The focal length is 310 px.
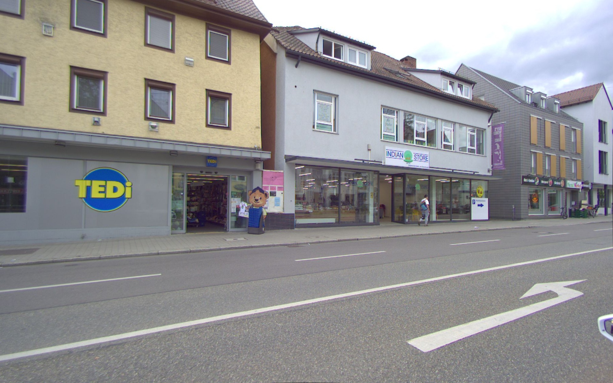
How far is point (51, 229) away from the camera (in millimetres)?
10281

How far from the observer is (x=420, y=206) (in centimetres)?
1773

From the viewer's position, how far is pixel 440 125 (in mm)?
20765

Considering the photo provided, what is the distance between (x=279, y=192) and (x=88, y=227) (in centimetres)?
736

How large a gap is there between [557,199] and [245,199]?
97.2ft

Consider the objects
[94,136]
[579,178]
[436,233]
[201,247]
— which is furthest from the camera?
[579,178]

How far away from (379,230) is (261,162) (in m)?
6.97

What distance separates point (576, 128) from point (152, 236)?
125 ft

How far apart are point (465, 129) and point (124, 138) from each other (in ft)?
68.6

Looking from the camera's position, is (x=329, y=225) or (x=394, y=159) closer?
(x=329, y=225)

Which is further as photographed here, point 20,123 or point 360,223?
point 360,223

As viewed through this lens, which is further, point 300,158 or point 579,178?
point 579,178

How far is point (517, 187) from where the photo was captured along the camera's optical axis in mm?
25151

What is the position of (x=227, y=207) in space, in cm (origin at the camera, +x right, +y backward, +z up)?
(-355, -1362, -59)

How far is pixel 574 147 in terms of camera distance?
30350mm

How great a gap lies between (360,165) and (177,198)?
926 centimetres

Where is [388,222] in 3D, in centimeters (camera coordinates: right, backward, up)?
(443, -1748, -156)

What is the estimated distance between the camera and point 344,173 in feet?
76.8

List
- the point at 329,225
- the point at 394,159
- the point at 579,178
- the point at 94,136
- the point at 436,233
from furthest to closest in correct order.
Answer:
the point at 579,178
the point at 394,159
the point at 329,225
the point at 436,233
the point at 94,136

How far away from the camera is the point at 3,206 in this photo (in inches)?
394

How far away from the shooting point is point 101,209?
11.0 meters

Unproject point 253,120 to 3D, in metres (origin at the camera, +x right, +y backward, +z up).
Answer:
(-2.44, -13.99, 3.12)

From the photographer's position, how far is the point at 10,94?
33.0 ft
